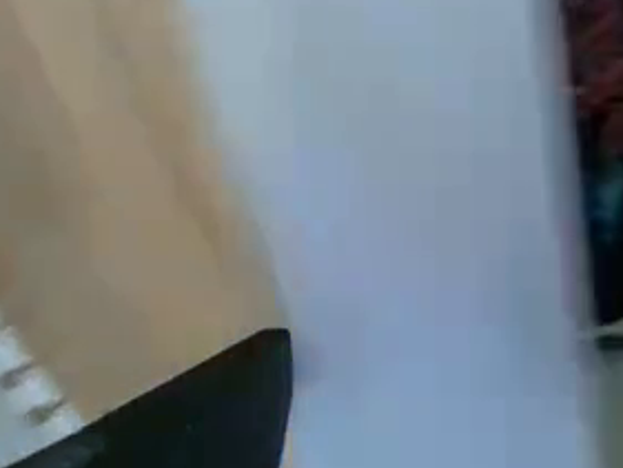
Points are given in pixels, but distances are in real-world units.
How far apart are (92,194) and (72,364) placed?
0.239 ft

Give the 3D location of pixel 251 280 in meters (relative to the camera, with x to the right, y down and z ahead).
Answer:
(-0.027, 0.022, 0.353)

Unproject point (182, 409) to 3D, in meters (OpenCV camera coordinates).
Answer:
(-0.013, 0.019, 0.081)

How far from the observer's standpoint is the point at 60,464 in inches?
2.75

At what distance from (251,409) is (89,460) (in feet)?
0.081

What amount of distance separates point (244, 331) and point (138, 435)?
26.7 cm

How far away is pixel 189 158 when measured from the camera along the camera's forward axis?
1.174ft

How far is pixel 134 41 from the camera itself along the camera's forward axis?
36.5 cm

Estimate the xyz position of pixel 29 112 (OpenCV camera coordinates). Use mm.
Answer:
(-113, -50, 320)

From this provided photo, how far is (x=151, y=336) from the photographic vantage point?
0.314 metres

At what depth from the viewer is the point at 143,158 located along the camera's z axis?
34.2 centimetres

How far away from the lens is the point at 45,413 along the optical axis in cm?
27.3

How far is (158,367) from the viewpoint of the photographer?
0.311 meters

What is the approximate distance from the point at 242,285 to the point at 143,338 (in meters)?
0.056

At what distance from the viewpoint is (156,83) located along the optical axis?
1.191ft

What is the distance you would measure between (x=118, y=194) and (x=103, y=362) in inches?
2.91

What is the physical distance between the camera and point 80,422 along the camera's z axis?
28.5cm
